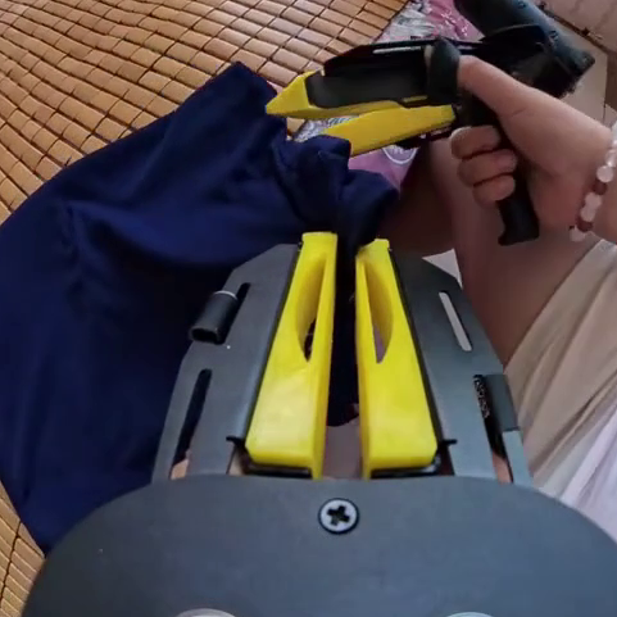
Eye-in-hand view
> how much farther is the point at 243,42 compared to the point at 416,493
30.3 centimeters.
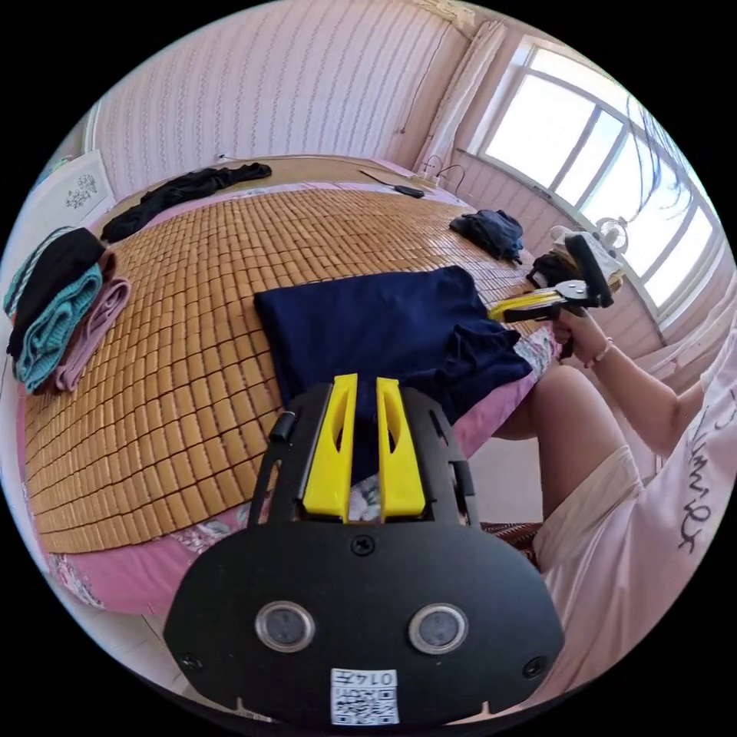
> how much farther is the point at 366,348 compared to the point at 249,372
5.9 centimeters.
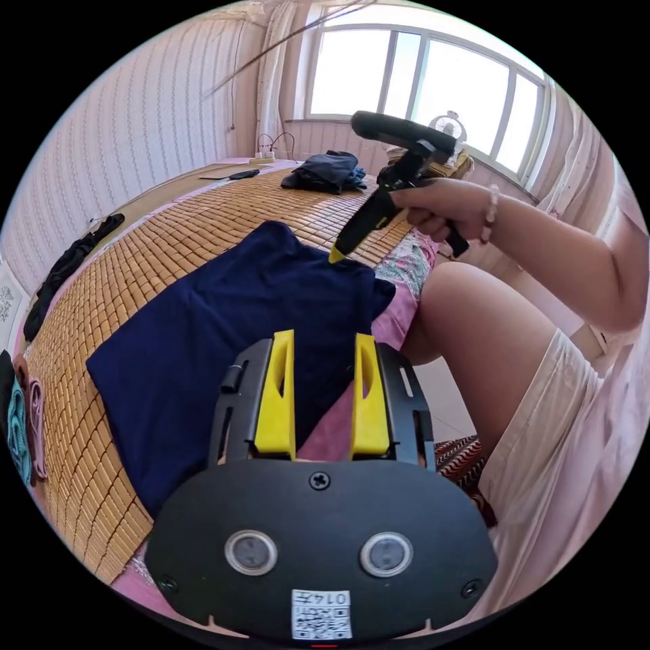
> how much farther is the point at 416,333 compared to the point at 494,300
17.9 centimeters.
